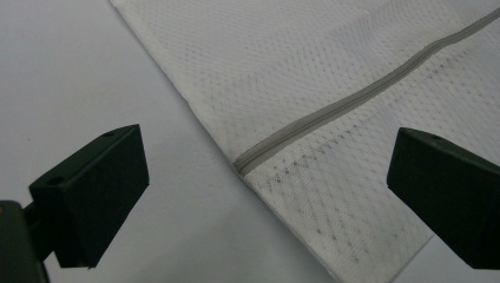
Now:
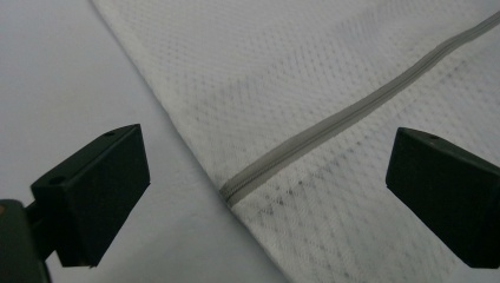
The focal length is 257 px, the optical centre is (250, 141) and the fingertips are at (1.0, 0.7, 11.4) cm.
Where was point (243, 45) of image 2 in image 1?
[252, 47]
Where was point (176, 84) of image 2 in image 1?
[194, 78]
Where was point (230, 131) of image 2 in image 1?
[242, 116]
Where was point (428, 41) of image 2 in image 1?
[417, 43]
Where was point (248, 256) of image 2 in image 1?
[258, 217]
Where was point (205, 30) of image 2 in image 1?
[218, 35]
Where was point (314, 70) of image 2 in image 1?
[315, 67]
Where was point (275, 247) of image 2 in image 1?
[282, 207]
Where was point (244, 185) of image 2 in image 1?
[255, 158]
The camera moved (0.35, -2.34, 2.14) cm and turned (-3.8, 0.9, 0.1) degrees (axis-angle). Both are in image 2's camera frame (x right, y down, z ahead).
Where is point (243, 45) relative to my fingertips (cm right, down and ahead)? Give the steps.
In image 1: (252, 47)
Lens distortion: small
Corrected for the turn = (252, 47) rotated by (3.8, -0.9, -0.1) degrees = (248, 27)
Parallax in y = 27 - 45 = -18 px
Pixels from centre = 27 - 141 = -114 px
Depth = (focal length × move down - pixels from centre × move ahead) / parallax = (257 × (-2.34) - (-114) × 2.14) / (-18) = (-601.38 - (-243.96)) / (-18) = -357.42 / (-18) = 19.9 cm
Right of the camera = (x - centre x) × depth / focal length = (243 - 250) × 19.9 / 257 = -0.5 cm
Down from the camera = (y - centre y) × depth / focal length = (45 - 141) × 19.9 / 257 = -7.4 cm
Offset = (right, down, depth) - fingertips = (-0.5, -7.4, 19.9) - (1.0, 0.7, 11.4) = (-1.5, -8.1, 8.5) cm
Between the fingers? no
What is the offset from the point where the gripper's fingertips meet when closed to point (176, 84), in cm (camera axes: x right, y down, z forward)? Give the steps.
In image 1: (194, 78)
Lens distortion: small
Corrected for the turn = (194, 78) rotated by (3.8, -0.9, -0.1) degrees = (189, 59)
Parallax in y = 59 - 84 = -25 px
Pixels from centre = 59 - 141 = -82 px
Depth = (focal length × move down - pixels from centre × move ahead) / parallax = (257 × (-2.34) - (-82) × 2.14) / (-25) = (-601.38 - (-175.48)) / (-25) = -425.9 / (-25) = 17.0 cm
Right of the camera = (x - centre x) × depth / focal length = (176 - 250) × 17.0 / 257 = -4.9 cm
Down from the camera = (y - centre y) × depth / focal length = (84 - 141) × 17.0 / 257 = -3.8 cm
Offset = (right, down, depth) - fingertips = (-4.9, -3.8, 17.0) - (1.0, 0.7, 11.4) = (-5.9, -4.5, 5.6) cm
Between the fingers? no
